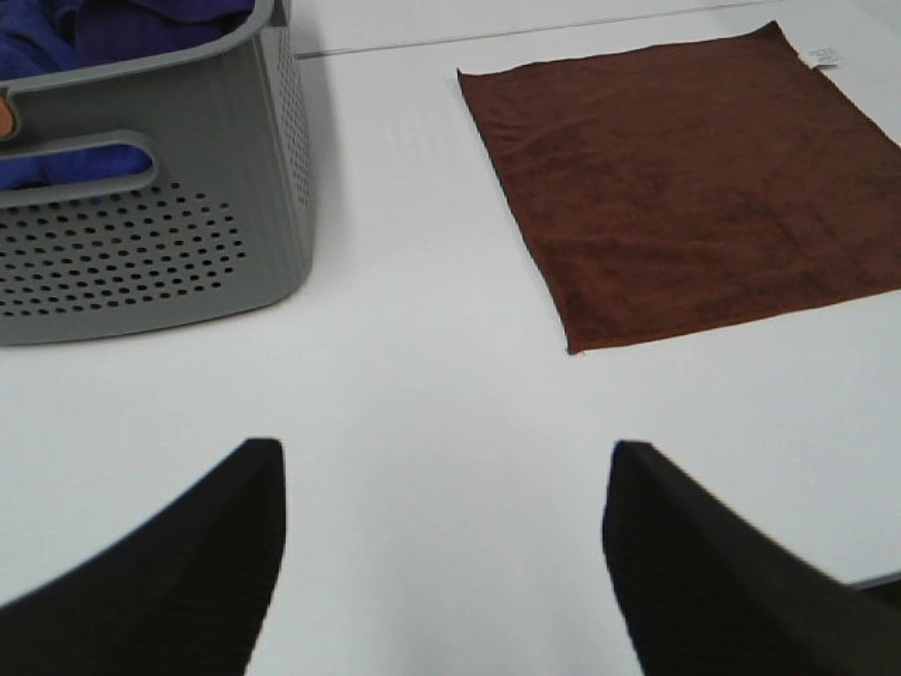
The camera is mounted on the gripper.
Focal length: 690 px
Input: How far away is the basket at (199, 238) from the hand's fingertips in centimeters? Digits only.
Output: 34.1
